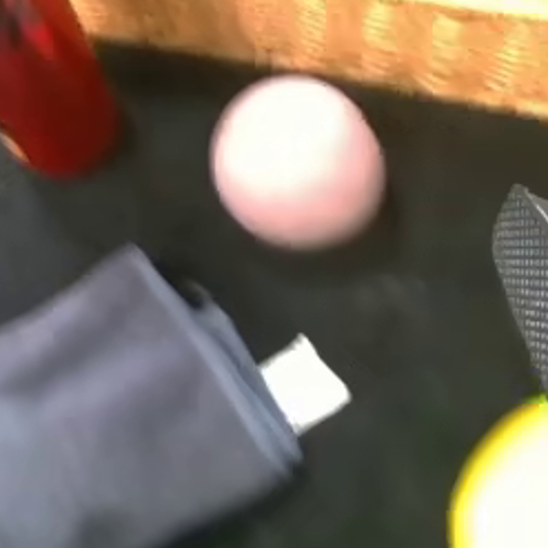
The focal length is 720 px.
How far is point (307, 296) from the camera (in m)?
0.290
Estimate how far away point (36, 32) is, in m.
0.260
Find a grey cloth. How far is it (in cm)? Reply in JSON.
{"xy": [107, 433], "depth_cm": 26.7}
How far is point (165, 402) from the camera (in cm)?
26.8
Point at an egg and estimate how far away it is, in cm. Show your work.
Position in the image: (300, 169)
Edge pixels: (211, 161), (382, 161)
Size in the image = 382 - 211 = 171 px
Real size ≈ 6.6 cm
Depth = focal length · real size / size in the image = 720 · 6.6 / 171 = 27.8 cm
